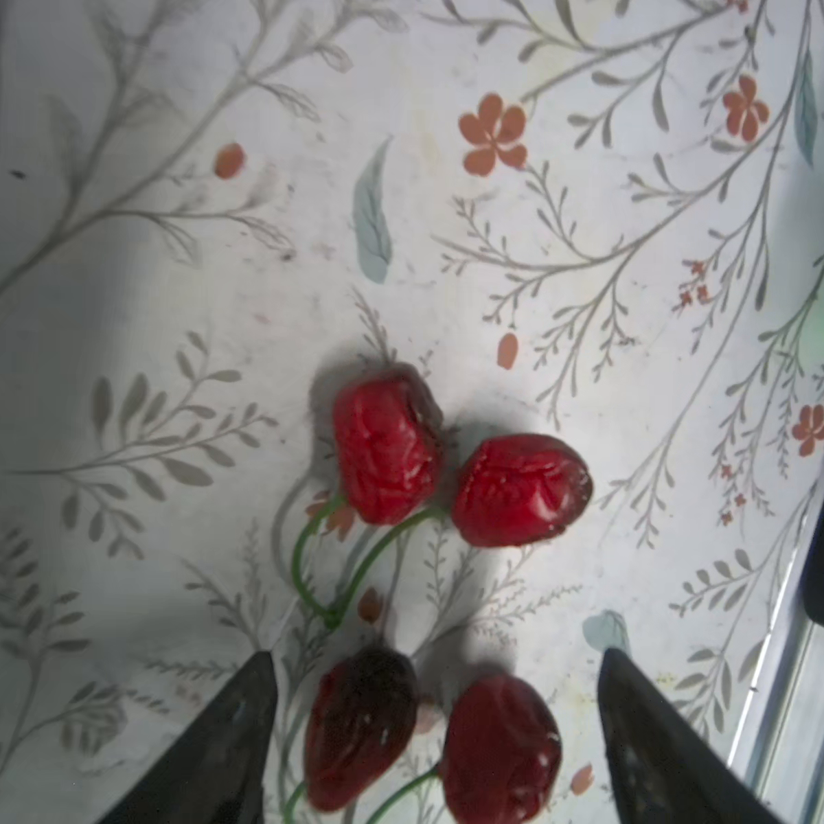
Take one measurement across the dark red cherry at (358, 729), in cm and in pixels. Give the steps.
Actual span ≈ 2.3 cm
Endpoints: (311, 716), (407, 744)
Span in pixels = √((407 − 311)² + (744 − 716)²) = 100 px
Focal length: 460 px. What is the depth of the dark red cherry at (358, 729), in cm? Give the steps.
Depth = focal length × actual span ÷ span in pixels = 460 × 2.3 ÷ 100 = 10.6 cm
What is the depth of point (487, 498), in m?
0.10
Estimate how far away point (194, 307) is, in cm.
10.6
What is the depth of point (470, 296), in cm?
12.0
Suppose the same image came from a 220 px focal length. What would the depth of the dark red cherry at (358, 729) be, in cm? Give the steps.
Depth = focal length × actual span ÷ span in pixels = 220 × 2.3 ÷ 100 = 5.1 cm
